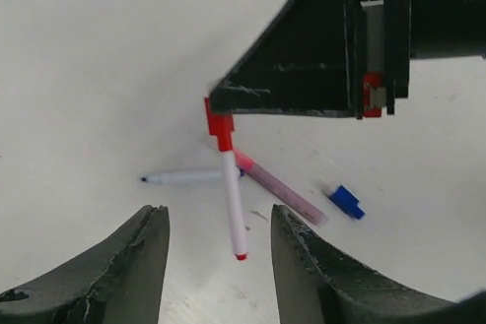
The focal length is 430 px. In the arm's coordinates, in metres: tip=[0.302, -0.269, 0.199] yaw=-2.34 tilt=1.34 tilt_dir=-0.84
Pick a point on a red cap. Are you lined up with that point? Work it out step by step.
Red cap: at (221, 122)
Where the gripper would land, going straight down: (153, 293)
Error right in the image ≈ 0.019 m
Error up in the image ≈ 0.080 m
Image right, in the arm's axes = (cos(yaw), sin(yaw)) = (cos(-2.34), sin(-2.34)) = (-0.696, -0.718)
Image up, in the arm's axes = (-sin(yaw), cos(yaw)) = (0.718, -0.696)
Move = error right * image right + error up * image up = 0.019 * (-0.696, -0.718) + 0.080 * (0.718, -0.696) = (0.044, -0.069) m
New position = tip + move = (0.302, -0.269) + (0.044, -0.069) = (0.346, -0.338) m
Distance to move = sqrt(0.044^2 + (-0.069)^2) = 0.082 m
Lined up (within 0.02 m)? 0.082 >= 0.02, so no
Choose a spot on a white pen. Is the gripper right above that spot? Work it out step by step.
White pen: at (191, 176)
Where the gripper would land, going straight down: (153, 293)
Error right in the image ≈ 0.025 m
Error up in the image ≈ 0.095 m
Image right, in the arm's axes = (cos(yaw), sin(yaw)) = (cos(-2.34), sin(-2.34)) = (-0.696, -0.718)
Image up, in the arm's axes = (-sin(yaw), cos(yaw)) = (0.718, -0.696)
Move = error right * image right + error up * image up = 0.025 * (-0.696, -0.718) + 0.095 * (0.718, -0.696) = (0.051, -0.084) m
New position = tip + move = (0.302, -0.269) + (0.051, -0.084) = (0.353, -0.353) m
Distance to move = sqrt(0.051^2 + (-0.084)^2) = 0.098 m
Lined up (within 0.02 m)? 0.098 >= 0.02, so no
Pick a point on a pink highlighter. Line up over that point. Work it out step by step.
Pink highlighter: at (270, 182)
Where the gripper would land, going straight down: (153, 293)
Error right in the image ≈ 0.093 m
Error up in the image ≈ 0.096 m
Image right, in the arm's axes = (cos(yaw), sin(yaw)) = (cos(-2.34), sin(-2.34)) = (-0.696, -0.718)
Image up, in the arm's axes = (-sin(yaw), cos(yaw)) = (0.718, -0.696)
Move = error right * image right + error up * image up = 0.093 * (-0.696, -0.718) + 0.096 * (0.718, -0.696) = (0.004, -0.134) m
New position = tip + move = (0.302, -0.269) + (0.004, -0.134) = (0.306, -0.403) m
Distance to move = sqrt(0.004^2 + (-0.134)^2) = 0.134 m
Lined up to begin with (within 0.02 m)? 0.134 >= 0.02, so no
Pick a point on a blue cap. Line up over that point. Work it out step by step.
Blue cap: at (343, 199)
Where the gripper would land, going straight down: (153, 293)
Error right in the image ≈ 0.158 m
Error up in the image ≈ 0.085 m
Image right, in the arm's axes = (cos(yaw), sin(yaw)) = (cos(-2.34), sin(-2.34)) = (-0.696, -0.718)
Image up, in the arm's axes = (-sin(yaw), cos(yaw)) = (0.718, -0.696)
Move = error right * image right + error up * image up = 0.158 * (-0.696, -0.718) + 0.085 * (0.718, -0.696) = (-0.049, -0.173) m
New position = tip + move = (0.302, -0.269) + (-0.049, -0.173) = (0.253, -0.442) m
Distance to move = sqrt((-0.049)^2 + (-0.173)^2) = 0.180 m
Lined up to begin with (within 0.02 m)? 0.180 >= 0.02, so no
